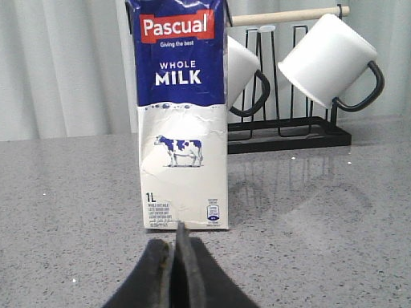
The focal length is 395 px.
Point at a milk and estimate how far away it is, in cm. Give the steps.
Location: (181, 120)
Edge pixels: (137, 118), (226, 111)
Span in pixels = √((226 - 137)² + (118 - 111)²) = 89 px
True span ≈ 7.1 cm
Distance from the camera = focal length × true span / span in pixels = 395 × 7.1 / 89 = 31.5 cm
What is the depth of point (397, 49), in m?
0.669
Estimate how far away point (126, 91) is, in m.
0.712
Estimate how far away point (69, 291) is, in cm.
28.2
